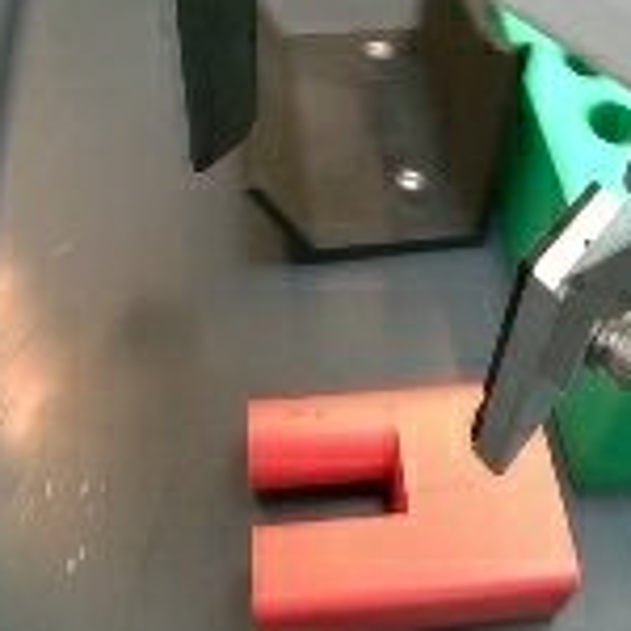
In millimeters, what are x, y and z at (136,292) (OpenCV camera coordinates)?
(-75, -7, 278)

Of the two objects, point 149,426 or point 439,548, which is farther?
point 149,426

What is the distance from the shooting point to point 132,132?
0.328 m

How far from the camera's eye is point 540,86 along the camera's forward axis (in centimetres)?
27.3

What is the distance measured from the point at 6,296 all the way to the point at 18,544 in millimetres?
89

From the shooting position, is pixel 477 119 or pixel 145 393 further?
pixel 477 119

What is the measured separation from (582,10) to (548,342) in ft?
0.181

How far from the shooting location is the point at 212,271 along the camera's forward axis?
0.285 meters

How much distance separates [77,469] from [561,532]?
167mm

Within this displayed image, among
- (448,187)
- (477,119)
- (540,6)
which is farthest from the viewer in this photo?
(448,187)

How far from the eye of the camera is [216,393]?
0.254 m

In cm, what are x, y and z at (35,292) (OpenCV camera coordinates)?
(-11.8, -0.7, 27.6)

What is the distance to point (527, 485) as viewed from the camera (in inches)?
8.31

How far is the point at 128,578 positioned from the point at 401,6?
0.287m

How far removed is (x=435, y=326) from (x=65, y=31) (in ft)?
0.789

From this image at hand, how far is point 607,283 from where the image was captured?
105 mm

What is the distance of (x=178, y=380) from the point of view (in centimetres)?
25.6

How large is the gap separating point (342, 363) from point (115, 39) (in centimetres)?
20.2

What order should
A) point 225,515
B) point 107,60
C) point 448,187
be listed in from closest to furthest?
point 225,515
point 448,187
point 107,60

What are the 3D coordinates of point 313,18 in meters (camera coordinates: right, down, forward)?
(-0.001, -0.124, 0.381)

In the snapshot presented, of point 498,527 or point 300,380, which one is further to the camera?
point 300,380

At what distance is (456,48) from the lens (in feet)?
0.994

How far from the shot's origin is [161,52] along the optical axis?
36.1 centimetres
